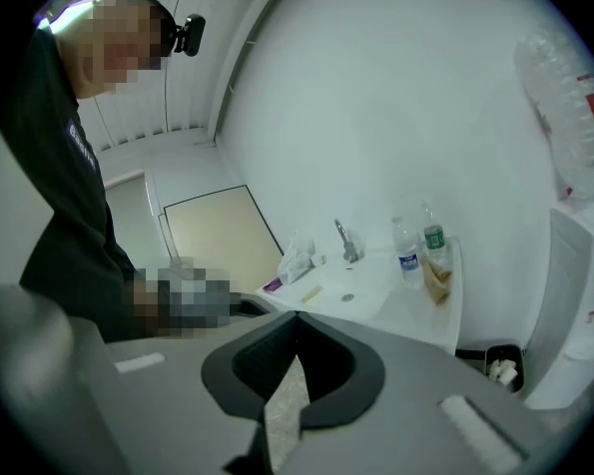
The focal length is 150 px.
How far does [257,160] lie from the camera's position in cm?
134.0

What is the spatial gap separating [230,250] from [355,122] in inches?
54.70

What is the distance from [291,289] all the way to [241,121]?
1.720 metres

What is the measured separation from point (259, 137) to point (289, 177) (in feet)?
1.775

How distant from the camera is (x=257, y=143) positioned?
1.243m

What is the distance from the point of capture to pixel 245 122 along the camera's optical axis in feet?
4.186

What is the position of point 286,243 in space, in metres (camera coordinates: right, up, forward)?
(-0.108, -0.064, 1.472)

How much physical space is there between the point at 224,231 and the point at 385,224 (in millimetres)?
1378

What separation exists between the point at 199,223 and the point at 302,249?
1.051 m

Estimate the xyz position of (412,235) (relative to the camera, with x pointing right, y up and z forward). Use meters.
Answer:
(0.335, 0.007, 0.370)

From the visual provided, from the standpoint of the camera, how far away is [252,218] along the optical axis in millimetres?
1600

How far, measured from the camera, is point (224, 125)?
1676 millimetres

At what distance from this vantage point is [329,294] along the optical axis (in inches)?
33.20

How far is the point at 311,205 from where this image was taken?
1008mm

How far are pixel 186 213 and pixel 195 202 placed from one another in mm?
153

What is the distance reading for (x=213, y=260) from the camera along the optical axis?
1273 millimetres

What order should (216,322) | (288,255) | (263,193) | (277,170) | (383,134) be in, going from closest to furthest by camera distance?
(216,322)
(383,134)
(288,255)
(277,170)
(263,193)

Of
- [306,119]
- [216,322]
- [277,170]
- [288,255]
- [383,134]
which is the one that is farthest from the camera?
[277,170]

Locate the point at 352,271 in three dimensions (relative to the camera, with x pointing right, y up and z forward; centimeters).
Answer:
(30.5, -18.9, 78.0)

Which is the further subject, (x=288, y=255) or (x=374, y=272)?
(x=288, y=255)

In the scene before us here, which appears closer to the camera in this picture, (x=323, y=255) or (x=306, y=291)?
(x=306, y=291)

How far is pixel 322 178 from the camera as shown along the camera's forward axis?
2.808 feet

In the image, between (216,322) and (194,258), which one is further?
(194,258)
